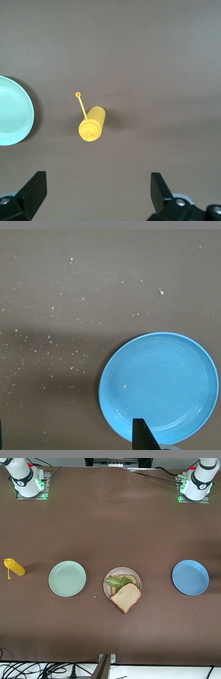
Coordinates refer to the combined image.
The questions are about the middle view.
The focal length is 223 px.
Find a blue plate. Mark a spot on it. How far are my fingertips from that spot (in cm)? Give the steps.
Where the fingertips would meet: at (67, 423), depth ≈ 16.4 cm
Blue plate: at (160, 386), depth ≈ 38.1 cm
Ahead = object depth - fingertip depth = 38.1 - 16.4 = 21.7 cm
Right of the fingertips ≈ 14.6 cm
Down from the fingertips ≈ 1.9 cm
Total distance = √(ahead² + right² + down²) = √(21.7² + 14.6² + 1.9²) = 26.2 cm
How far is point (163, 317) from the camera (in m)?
0.369
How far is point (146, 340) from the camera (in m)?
0.360
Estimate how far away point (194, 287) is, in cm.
36.2
